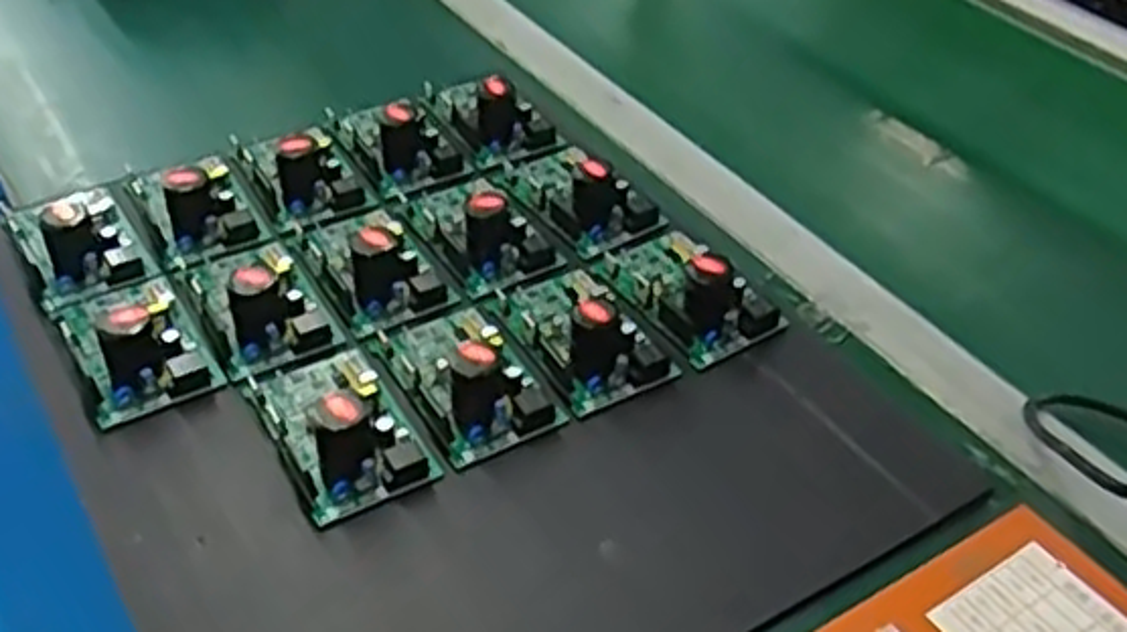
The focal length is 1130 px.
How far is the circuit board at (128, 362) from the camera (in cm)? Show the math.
Endpoints: (80, 374), (196, 324)
Real span ≈ 7.3 cm
Span in the image = √((196 - 80)² + (374 - 324)²) = 126 px
Depth = focal length · real span / span in the image = 1130 · 7.3 / 126 = 65.5 cm
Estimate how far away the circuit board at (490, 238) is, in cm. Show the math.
Endpoints: (393, 207), (565, 265)
Real span ≈ 12.0 cm
Span in the image = √((565 - 393)² + (265 - 207)²) = 182 px
Depth = focal length · real span / span in the image = 1130 · 12.0 / 182 = 74.5 cm
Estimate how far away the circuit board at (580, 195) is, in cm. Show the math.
Endpoints: (494, 173), (667, 223)
Real span ≈ 12.4 cm
Span in the image = √((667 - 494)² + (223 - 173)²) = 180 px
Depth = focal length · real span / span in the image = 1130 · 12.4 / 180 = 77.8 cm
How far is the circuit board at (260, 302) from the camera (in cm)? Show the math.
Endpoints: (230, 254), (289, 365)
Real span ≈ 7.6 cm
Span in the image = √((289 - 230)² + (365 - 254)²) = 126 px
Depth = focal length · real span / span in the image = 1130 · 7.6 / 126 = 68.2 cm
